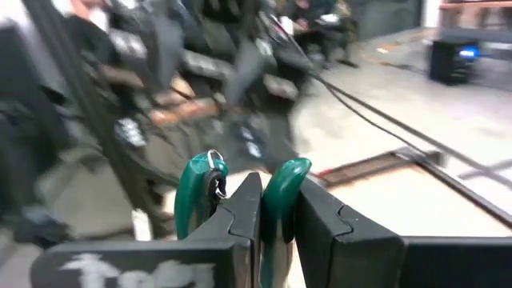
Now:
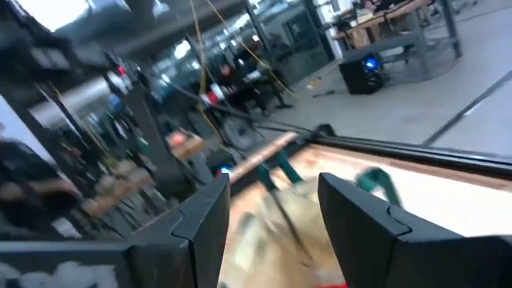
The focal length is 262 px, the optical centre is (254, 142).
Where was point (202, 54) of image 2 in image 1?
out of view
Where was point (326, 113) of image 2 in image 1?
[392, 89]
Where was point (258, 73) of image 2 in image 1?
[336, 17]
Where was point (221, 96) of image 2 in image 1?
[289, 33]
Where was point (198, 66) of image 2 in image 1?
out of view
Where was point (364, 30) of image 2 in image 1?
[480, 10]
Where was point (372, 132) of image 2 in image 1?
[436, 131]
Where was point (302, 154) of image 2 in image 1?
[404, 173]
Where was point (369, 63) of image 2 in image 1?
[465, 52]
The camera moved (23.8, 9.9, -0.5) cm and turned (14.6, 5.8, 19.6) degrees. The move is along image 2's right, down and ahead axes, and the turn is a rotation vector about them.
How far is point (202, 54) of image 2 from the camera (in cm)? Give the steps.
Same point in image 1: out of view, so can't triangulate
Depth ≈ 473.2 cm
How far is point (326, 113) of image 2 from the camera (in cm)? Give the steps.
Same point in image 1: (392, 89)
Lens distortion: small
With the camera's turn undone = (392, 89) rotated by (-14.6, -5.8, -19.6) degrees = (343, 121)
Shift in x = 343 - 326 = 17 px
Pixels from centre = 343 - 254 = 89 px
Depth = (focal length * move right - pixels from centre * move ahead) / shift = (262 * 23.8 - 89 * (-0.5)) / 17 = (6235.6 - (-44.5)) / 17 = 6280.1 / 17 = 369.4 cm
